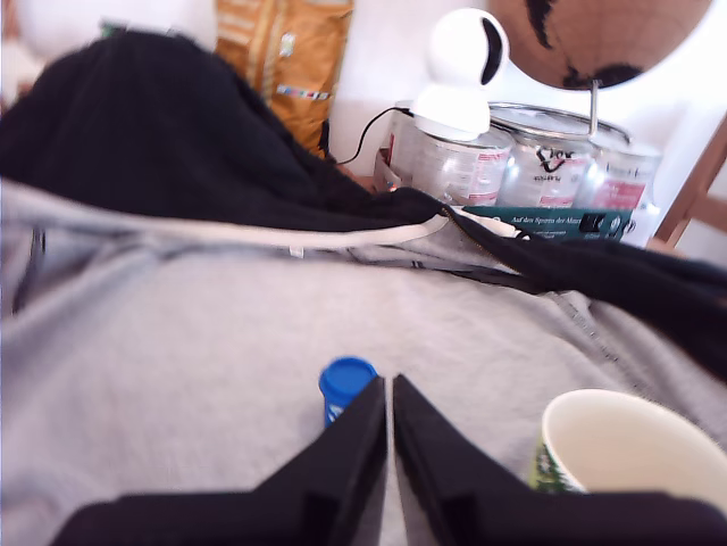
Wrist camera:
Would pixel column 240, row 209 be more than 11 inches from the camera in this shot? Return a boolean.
True
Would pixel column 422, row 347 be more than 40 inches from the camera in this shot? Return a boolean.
False
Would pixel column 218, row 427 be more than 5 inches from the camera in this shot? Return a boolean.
True
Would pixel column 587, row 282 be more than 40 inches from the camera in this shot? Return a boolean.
False
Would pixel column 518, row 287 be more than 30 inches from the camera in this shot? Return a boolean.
False
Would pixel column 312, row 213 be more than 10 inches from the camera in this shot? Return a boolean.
True
